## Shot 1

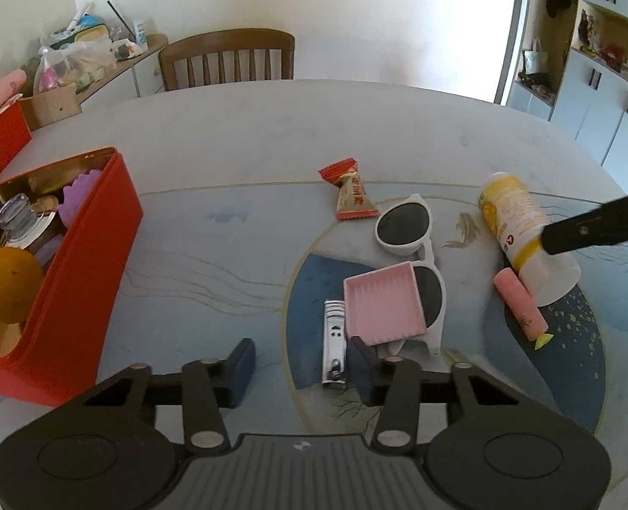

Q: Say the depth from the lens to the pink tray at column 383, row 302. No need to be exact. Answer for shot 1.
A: 17 centimeters
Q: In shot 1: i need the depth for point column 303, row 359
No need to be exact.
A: 16 centimeters
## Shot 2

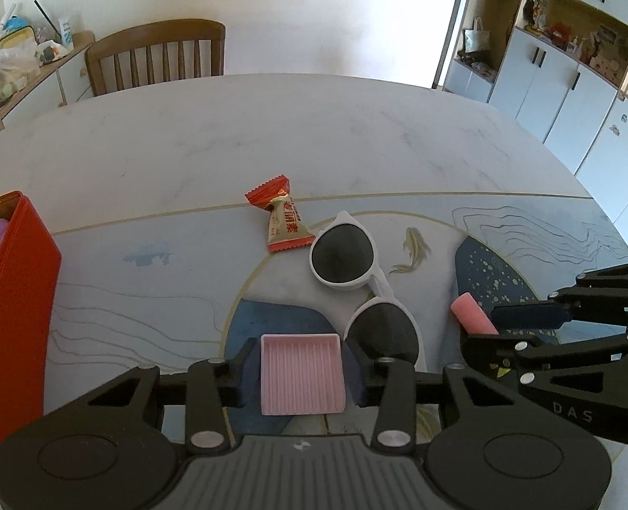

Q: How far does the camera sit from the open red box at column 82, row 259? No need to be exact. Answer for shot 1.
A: 15 centimeters
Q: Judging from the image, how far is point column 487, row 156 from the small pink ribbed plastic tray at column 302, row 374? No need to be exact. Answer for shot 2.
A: 36 centimeters
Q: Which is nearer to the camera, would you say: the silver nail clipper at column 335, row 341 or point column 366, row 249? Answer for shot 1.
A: The silver nail clipper at column 335, row 341
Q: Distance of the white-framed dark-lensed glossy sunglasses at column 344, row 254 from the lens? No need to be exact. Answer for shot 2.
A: 20 centimeters
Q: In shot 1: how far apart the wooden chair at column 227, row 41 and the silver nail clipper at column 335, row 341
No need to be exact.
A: 105 centimeters
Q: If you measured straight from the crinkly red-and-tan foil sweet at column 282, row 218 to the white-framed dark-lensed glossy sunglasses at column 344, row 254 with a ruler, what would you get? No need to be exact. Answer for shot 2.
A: 5 centimeters
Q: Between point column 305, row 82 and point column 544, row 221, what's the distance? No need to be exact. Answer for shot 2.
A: 36 centimeters
